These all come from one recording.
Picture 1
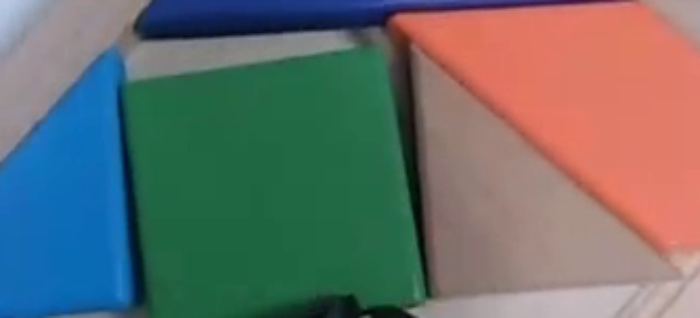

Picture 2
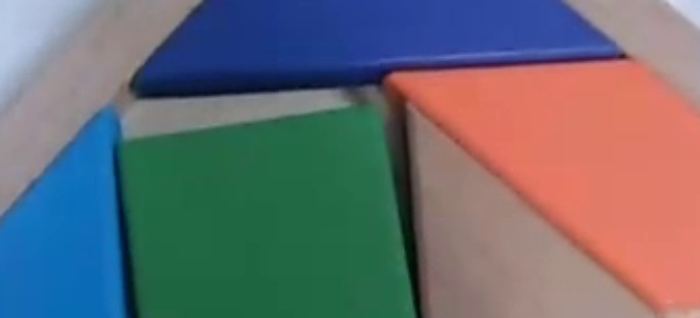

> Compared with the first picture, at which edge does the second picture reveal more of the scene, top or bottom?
top
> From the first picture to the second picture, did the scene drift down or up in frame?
down
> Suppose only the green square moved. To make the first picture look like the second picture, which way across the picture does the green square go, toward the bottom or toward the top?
toward the bottom
